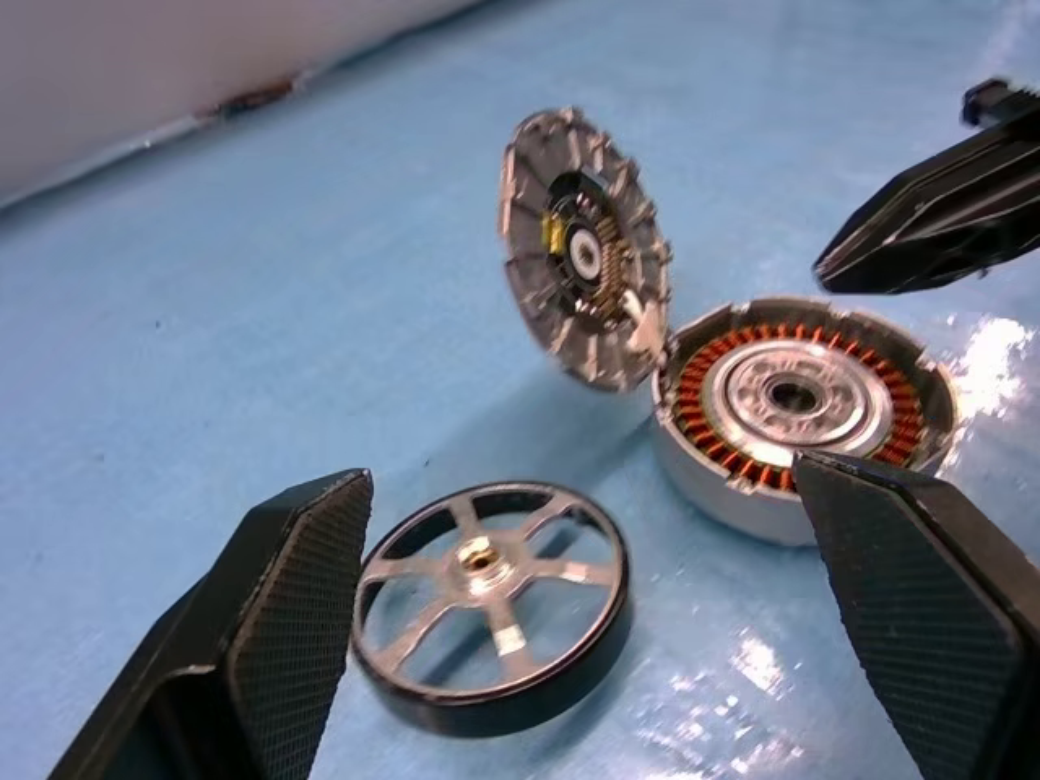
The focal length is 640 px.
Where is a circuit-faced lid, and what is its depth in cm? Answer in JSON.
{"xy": [587, 267], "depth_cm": 21.2}
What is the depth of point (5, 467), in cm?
27.6
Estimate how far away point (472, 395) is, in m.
0.273
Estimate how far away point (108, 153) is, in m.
0.456
